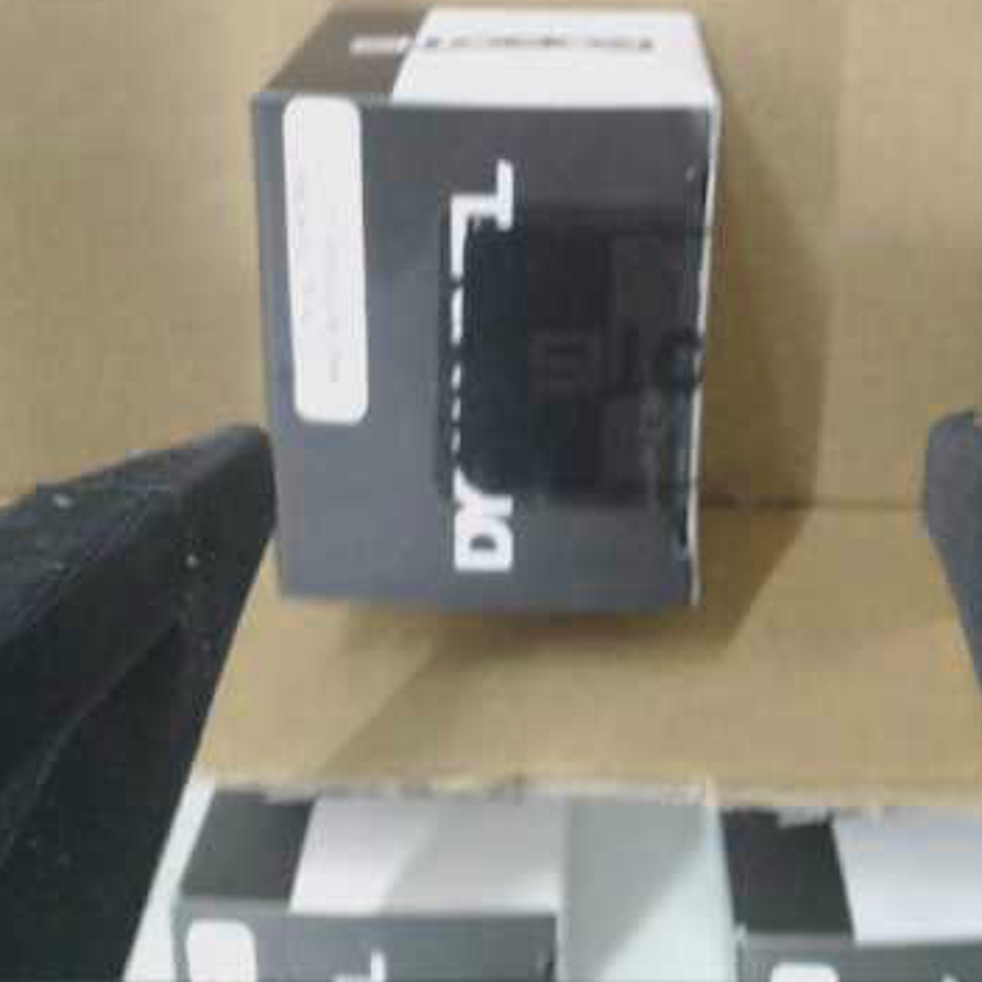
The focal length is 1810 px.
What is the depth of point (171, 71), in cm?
23.3
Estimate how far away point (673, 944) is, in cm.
28.2
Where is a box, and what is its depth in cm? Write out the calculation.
Location: (489, 179)
Edge pixels: (263, 309), (704, 309)
Size in pixels = 704 - 263 = 441 px
True size ≈ 4.6 cm
Distance from the camera = focal length × true size / size in pixels = 1810 × 4.6 / 441 = 18.9 cm
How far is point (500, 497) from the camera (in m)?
0.195
